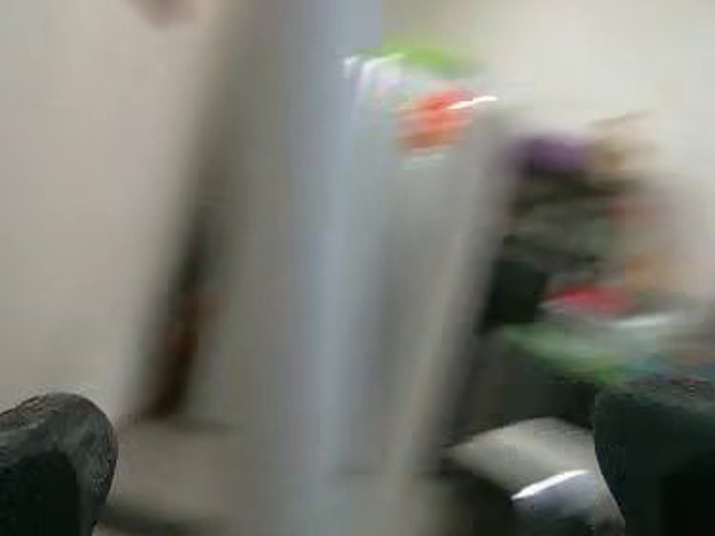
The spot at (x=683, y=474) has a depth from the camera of 7.9 centimeters.
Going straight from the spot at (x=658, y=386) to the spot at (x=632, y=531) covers 1.7 centimeters.
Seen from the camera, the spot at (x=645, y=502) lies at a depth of 8.5 centimeters.
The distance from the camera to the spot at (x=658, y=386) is 9.2 centimeters.
